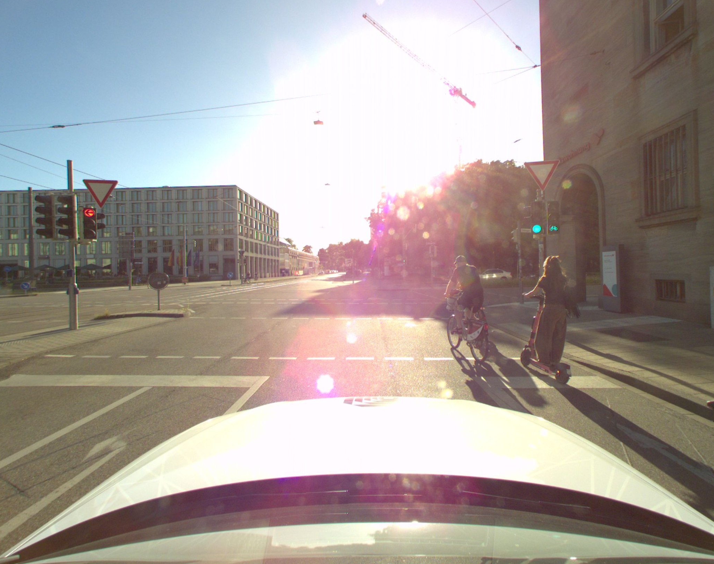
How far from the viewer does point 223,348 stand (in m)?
6.99

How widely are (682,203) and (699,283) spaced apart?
193 cm

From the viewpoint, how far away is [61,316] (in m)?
13.1

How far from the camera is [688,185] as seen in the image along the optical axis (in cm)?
751

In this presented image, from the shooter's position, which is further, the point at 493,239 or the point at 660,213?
the point at 493,239

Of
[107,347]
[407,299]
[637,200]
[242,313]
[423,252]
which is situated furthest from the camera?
[423,252]

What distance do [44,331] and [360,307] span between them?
9961 mm

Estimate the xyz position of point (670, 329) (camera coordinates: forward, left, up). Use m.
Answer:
(7.04, -6.67, -1.00)

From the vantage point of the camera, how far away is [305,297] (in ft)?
64.2

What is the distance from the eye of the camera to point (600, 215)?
34.5ft

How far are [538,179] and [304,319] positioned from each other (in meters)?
7.75

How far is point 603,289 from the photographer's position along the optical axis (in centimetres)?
1043

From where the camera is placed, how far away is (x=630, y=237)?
937 cm

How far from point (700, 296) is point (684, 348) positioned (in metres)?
2.97

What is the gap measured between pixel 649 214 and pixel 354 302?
454 inches

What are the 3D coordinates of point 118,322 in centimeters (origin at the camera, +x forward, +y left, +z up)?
(1021, 701, -118)

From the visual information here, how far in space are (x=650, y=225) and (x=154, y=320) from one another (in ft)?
47.4

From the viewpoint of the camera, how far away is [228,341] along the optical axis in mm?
7608

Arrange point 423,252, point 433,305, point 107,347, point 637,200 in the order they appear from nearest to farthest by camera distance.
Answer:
point 107,347
point 637,200
point 433,305
point 423,252

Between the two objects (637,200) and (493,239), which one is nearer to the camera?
(637,200)

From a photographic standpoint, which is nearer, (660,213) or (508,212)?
(660,213)

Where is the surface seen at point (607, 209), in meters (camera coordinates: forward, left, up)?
(10.23, -7.82, 2.24)

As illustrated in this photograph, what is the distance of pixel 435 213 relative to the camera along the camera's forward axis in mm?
42445
